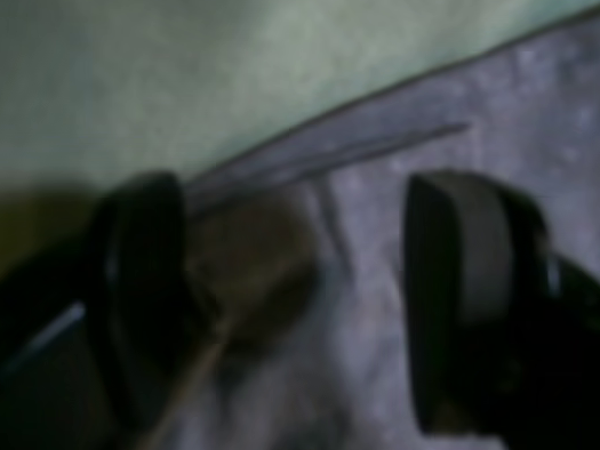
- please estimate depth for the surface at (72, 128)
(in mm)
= 116
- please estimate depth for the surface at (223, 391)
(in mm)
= 129
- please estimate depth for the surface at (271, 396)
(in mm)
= 133
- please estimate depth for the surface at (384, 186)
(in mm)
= 140
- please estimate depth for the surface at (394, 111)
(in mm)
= 141
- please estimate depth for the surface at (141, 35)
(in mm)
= 119
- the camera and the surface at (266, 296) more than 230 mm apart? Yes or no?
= no
